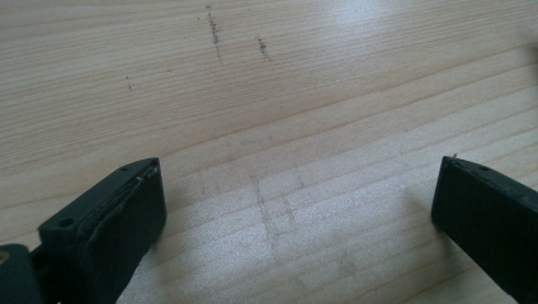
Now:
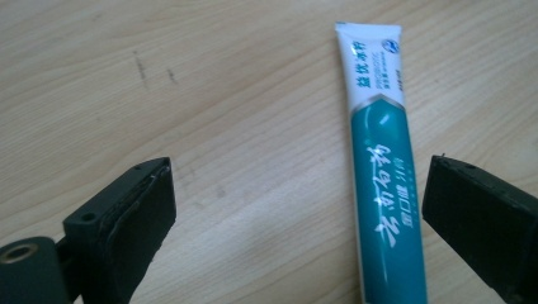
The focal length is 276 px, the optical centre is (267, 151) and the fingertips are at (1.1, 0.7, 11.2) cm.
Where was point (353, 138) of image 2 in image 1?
out of view
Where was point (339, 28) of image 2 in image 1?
out of view
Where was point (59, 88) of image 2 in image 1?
[77, 31]
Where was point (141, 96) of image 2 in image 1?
[208, 67]
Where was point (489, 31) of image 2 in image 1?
out of view
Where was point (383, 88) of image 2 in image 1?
out of view
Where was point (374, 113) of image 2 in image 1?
out of view
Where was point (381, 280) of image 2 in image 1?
out of view
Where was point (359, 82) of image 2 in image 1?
out of view
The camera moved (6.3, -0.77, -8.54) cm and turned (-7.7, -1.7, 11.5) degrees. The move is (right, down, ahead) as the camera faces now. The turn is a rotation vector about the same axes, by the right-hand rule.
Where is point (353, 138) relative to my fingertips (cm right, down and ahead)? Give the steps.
Match in image 1: out of view, so can't triangulate
Depth ≈ 16.0 cm
Right of the camera = (x − centre x) × depth / focal length = (353 − 267) × 16.0 / 276 = 5.0 cm
Down from the camera = (y − centre y) × depth / focal length = (138 − 151) × 16.0 / 276 = -0.8 cm
From the fingertips = (right, down, depth) − fingertips = (5.0, -0.8, 16.0) − (1.1, 0.7, 11.2) = (3.9, -1.5, 4.8) cm
If I closed now, would that point be between the fingertips? no
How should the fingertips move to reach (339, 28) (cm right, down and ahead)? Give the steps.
Match in image 1: out of view, so can't triangulate
Depth ≈ 19.0 cm
Right of the camera = (x − centre x) × depth / focal length = (339 − 267) × 19.0 / 276 = 5.0 cm
Down from the camera = (y − centre y) × depth / focal length = (28 − 151) × 19.0 / 276 = -8.5 cm
From the fingertips = (right, down, depth) − fingertips = (5.0, -8.5, 19.0) − (1.1, 0.7, 11.2) = (3.9, -9.2, 7.8) cm
If I closed now, would that point be between the fingertips? no
